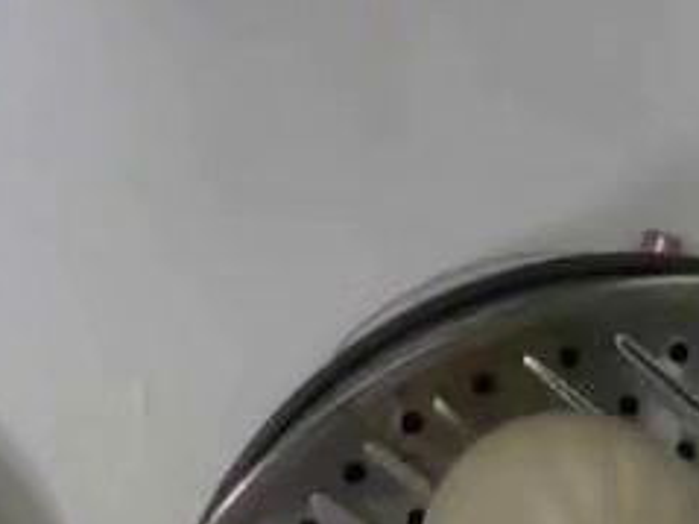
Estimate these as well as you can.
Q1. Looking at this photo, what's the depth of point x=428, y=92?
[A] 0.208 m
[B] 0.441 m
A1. [B]

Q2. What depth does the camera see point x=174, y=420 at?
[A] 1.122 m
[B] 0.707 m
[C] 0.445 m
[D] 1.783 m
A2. [C]

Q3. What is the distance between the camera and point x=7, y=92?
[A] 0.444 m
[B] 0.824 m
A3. [A]

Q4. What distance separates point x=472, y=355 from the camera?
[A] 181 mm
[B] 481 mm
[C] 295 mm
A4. [C]

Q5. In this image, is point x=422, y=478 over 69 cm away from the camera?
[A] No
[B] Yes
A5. [A]

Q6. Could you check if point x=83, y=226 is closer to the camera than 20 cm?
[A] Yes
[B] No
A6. [B]

